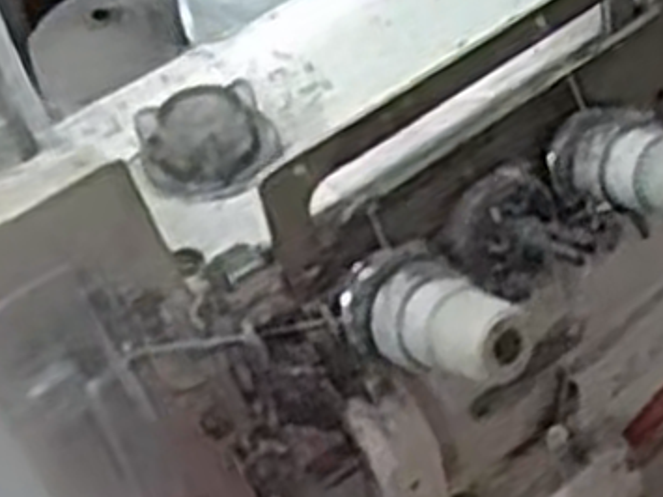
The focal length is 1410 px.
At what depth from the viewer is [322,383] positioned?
31.8cm

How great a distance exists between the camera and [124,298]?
0.301 meters

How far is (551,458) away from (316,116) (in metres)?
0.116

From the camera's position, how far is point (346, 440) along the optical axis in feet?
1.072

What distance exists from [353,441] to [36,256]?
0.083m

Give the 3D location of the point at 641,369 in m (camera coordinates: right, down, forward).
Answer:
(0.088, 0.035, 0.399)

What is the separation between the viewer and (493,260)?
330mm

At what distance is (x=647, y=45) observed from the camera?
357 mm

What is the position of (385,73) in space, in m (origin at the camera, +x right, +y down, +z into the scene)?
(0.014, -0.043, 0.355)

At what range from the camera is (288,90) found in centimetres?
35.5

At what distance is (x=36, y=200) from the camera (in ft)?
0.957

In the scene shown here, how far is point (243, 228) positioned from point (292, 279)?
1.5cm

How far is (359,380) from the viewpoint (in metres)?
0.328

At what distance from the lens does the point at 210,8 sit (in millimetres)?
669

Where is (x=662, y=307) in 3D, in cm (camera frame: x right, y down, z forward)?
(9.4, 1.7, 39.6)
